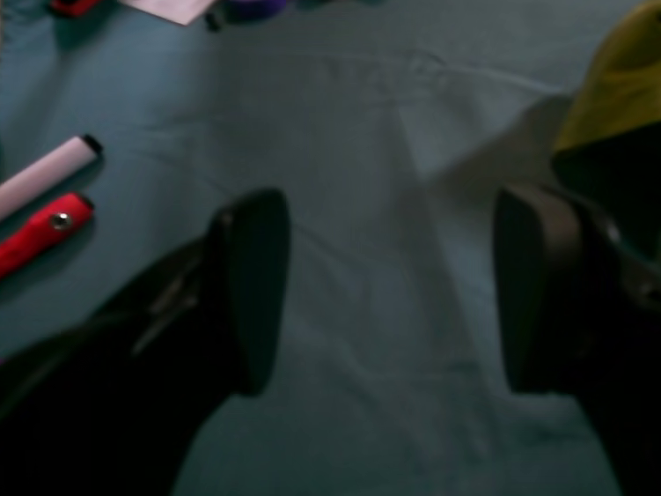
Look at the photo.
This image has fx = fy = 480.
> distance from camera to the surface at (365, 11)?
about 15 in
> Tell me how far into the scene the surface at (338, 268) sits, measured from the camera.
about 10 in
> does the surface at (157, 136) sit closer to the lens than the surface at (468, 290) does
nope
> Which is at a greater distance from the camera, the surface at (343, 265) or the surface at (487, 318)?
the surface at (343, 265)
